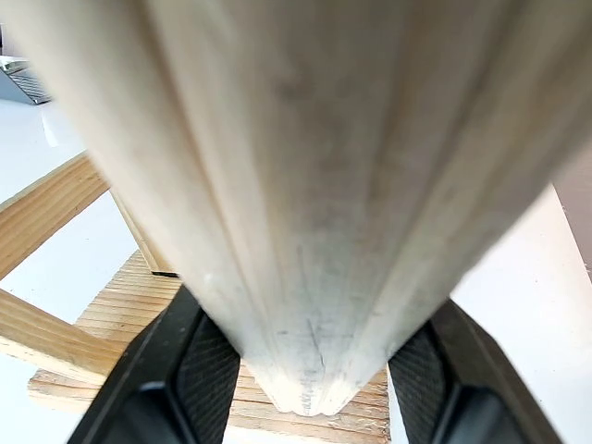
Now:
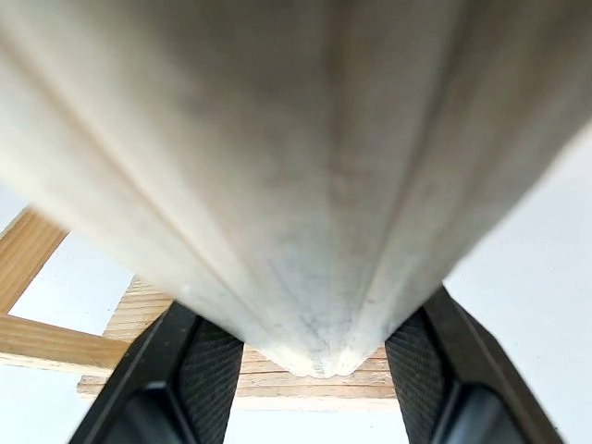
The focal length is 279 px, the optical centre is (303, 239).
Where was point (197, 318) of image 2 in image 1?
on the gripper
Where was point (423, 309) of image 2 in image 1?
on the gripper
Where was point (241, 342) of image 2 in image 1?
on the gripper
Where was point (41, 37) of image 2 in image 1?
out of view
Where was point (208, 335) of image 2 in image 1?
on the gripper
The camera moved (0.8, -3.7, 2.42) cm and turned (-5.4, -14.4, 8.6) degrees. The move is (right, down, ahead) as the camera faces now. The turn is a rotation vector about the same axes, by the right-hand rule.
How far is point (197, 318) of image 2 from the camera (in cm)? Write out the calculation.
Same point in image 1: it moves with the camera, so can't triangulate
Estimated depth ≈ 6.4 cm
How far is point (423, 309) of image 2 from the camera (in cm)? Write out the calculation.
Same point in image 1: it moves with the camera, so can't triangulate
Estimated depth ≈ 6.4 cm
